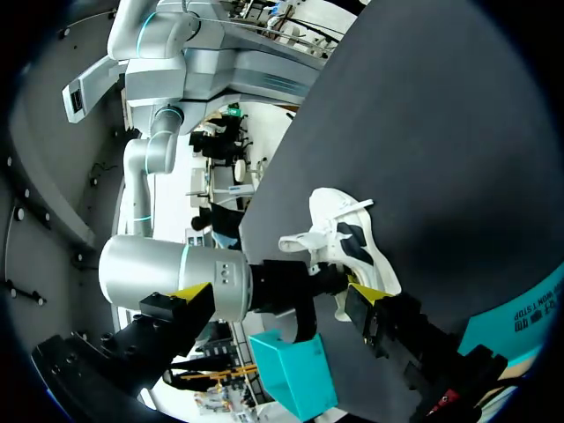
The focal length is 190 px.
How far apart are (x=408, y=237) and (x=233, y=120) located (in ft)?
13.774

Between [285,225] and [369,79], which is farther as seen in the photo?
[285,225]

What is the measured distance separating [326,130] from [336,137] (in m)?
0.046

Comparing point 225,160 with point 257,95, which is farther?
point 225,160

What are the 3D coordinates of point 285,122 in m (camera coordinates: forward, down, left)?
(2.206, -1.206, -0.059)

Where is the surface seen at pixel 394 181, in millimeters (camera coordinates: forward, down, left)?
(280, -61, -200)

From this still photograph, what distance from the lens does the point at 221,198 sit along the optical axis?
330.3cm

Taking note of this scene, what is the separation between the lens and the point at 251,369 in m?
1.959

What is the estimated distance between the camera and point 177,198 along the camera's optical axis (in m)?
3.308

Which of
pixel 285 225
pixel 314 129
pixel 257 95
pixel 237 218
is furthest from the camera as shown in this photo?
pixel 237 218

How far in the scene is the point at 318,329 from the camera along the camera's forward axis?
47.8 cm

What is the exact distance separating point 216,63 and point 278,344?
3.012 feet

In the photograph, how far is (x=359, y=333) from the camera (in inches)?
13.37

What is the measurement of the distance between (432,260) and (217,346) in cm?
285.6

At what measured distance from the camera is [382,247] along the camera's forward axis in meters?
0.307

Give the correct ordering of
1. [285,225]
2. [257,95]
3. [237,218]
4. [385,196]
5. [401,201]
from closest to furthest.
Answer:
[401,201]
[385,196]
[285,225]
[257,95]
[237,218]

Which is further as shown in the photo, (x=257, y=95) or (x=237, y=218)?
(x=237, y=218)

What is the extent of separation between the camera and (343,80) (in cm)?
35.0

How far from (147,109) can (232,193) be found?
2625 mm

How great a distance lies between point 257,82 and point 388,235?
0.752 meters

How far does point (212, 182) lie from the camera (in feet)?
10.789

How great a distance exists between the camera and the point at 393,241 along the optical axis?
28.6 cm

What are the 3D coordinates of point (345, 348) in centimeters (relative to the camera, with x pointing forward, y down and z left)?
(37.3, 34.4, -16.7)
